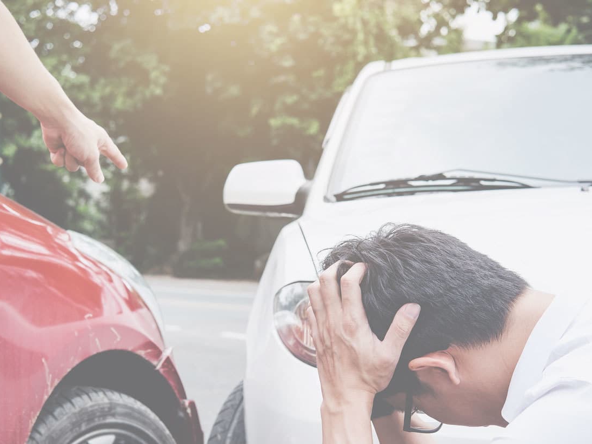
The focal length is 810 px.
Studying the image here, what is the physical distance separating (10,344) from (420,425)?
104 cm

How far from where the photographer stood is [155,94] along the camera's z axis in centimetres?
1976

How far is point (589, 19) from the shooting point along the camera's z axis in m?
10.6

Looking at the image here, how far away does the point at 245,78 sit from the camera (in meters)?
20.1

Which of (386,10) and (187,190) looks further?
(187,190)

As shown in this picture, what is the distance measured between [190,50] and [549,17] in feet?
36.7

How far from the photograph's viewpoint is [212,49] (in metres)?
20.0

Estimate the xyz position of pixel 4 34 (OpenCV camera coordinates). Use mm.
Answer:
(-583, -376, 1576)

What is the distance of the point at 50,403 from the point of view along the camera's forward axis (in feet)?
7.15

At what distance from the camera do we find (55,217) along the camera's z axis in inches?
1068

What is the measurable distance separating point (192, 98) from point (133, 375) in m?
18.8

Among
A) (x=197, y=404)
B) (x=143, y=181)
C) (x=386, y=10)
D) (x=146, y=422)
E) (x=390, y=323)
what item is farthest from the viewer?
(x=143, y=181)

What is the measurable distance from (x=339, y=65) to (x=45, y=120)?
1765 cm

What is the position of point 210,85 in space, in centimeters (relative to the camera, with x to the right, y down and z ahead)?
(-218, -346, 2039)

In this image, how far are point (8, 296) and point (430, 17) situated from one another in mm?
18405

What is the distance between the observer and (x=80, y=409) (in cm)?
221

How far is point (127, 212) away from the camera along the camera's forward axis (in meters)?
26.7

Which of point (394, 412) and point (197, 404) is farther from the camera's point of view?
point (197, 404)

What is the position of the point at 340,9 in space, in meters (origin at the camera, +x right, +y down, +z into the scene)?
(0.96, -4.64, 17.75)

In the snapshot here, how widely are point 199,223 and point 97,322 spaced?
2107cm

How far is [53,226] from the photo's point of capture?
8.05 ft

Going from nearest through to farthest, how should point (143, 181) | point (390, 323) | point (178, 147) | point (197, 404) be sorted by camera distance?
point (390, 323) → point (197, 404) → point (178, 147) → point (143, 181)

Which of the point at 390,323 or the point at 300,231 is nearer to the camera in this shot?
the point at 390,323
